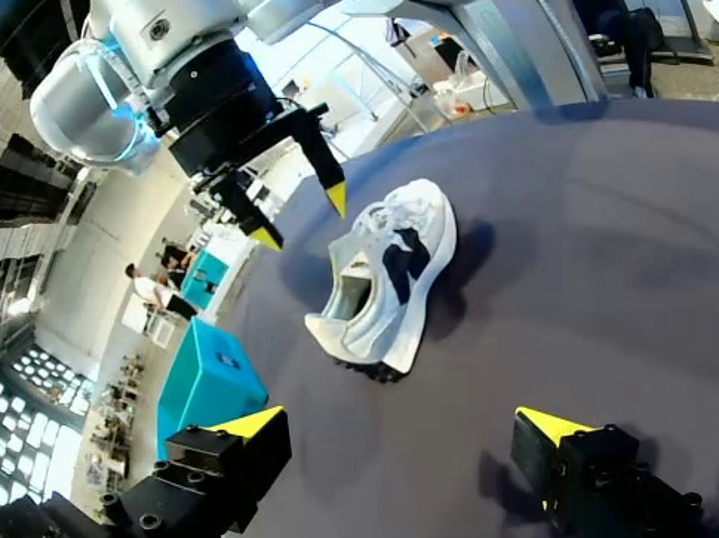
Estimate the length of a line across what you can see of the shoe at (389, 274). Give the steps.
True size ≈ 13.1 cm
Opposite edges: (329, 252), (429, 289)
Size in pixels = √((429 − 329)² + (289 − 252)²) = 107 px
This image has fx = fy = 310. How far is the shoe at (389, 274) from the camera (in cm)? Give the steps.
Depth = focal length × true size ÷ size in pixels = 310 × 13.1 ÷ 107 = 38.0 cm
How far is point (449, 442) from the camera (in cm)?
27.9
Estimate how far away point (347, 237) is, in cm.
37.1
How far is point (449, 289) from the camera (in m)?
0.378
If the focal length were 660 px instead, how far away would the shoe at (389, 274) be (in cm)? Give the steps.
Depth = focal length × true size ÷ size in pixels = 660 × 13.1 ÷ 107 = 80.8 cm
